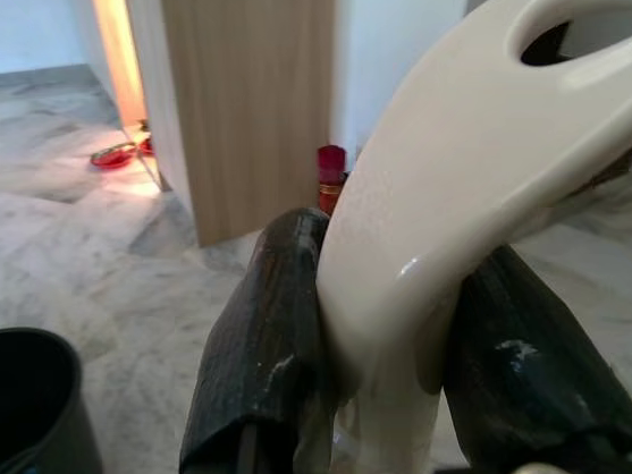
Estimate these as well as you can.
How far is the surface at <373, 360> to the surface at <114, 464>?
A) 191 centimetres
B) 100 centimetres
B) 100 centimetres

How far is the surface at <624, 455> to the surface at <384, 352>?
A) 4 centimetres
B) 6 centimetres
A) 4 centimetres

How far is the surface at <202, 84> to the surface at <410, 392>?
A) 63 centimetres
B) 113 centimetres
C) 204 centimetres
B) 113 centimetres

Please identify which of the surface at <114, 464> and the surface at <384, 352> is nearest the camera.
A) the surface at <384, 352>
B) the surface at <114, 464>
A) the surface at <384, 352>

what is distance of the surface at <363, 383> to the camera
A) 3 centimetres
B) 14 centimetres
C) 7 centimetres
C) 7 centimetres

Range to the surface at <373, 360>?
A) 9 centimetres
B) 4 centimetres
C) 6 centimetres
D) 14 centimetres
C) 6 centimetres

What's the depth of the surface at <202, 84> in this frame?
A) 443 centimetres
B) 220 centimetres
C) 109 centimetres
C) 109 centimetres

